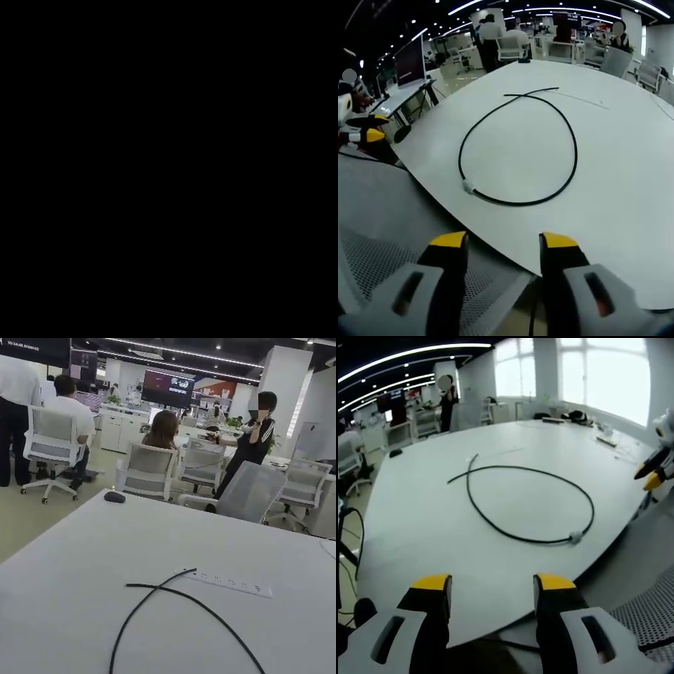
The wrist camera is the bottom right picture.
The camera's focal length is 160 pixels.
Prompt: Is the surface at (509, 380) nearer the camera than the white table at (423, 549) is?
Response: No.

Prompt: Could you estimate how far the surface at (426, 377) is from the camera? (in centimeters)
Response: 392.9

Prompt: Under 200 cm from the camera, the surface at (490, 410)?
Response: No.

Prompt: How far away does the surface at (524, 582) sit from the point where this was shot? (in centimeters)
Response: 26.1

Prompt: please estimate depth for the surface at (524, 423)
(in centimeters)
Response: 125.7

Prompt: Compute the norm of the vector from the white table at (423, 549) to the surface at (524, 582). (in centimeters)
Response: 22.8

